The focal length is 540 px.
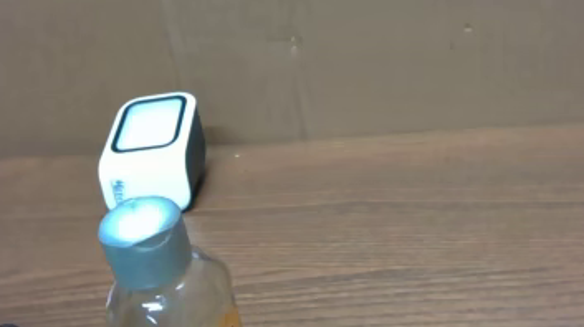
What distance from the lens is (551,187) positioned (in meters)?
0.468

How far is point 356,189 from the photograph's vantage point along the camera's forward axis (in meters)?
0.526

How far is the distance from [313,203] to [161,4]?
0.994ft

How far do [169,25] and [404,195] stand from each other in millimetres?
343

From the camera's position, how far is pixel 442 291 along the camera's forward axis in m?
0.375

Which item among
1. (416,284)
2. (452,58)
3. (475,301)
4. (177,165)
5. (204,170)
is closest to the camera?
(475,301)

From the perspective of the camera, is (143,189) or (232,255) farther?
(143,189)

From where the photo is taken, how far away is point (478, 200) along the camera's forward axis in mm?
469

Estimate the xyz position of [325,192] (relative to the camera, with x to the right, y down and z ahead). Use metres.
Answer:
(0.034, 0.029, 0.534)

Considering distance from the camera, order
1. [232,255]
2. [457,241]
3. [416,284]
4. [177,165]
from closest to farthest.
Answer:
[416,284], [457,241], [232,255], [177,165]

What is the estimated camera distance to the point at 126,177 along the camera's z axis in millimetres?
528

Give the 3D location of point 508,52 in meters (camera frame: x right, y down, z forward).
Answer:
(0.231, -0.118, 0.559)

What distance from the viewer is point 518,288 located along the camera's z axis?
36.3cm

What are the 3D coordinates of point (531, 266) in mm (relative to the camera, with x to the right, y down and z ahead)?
(174, 75, 381)

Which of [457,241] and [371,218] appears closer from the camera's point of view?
[457,241]

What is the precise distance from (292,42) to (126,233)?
1.452ft

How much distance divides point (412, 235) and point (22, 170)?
21.61 inches

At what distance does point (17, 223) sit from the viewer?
23.16 inches

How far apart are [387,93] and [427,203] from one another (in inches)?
7.01

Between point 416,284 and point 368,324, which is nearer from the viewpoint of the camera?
point 368,324

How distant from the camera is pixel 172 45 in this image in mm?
648

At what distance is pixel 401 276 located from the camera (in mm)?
398

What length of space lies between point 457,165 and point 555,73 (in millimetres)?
153
